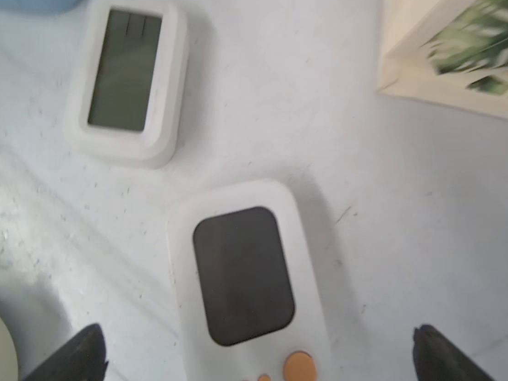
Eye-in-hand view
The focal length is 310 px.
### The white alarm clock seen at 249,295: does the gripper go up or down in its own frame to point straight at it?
Down.

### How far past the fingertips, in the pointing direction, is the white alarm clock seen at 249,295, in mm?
43 mm.

